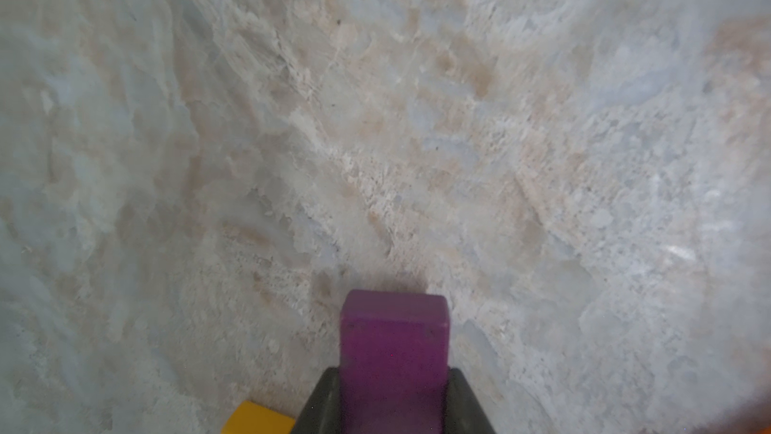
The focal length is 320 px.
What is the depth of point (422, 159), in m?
0.094
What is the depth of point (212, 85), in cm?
10.2
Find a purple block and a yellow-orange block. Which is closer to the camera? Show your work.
Purple block: pixel (392, 325), depth ≈ 7.9 cm
Yellow-orange block: pixel (255, 431), depth ≈ 11.8 cm
Comparison: 7.9 < 11.8
Answer: purple block
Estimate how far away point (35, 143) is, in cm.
12.2
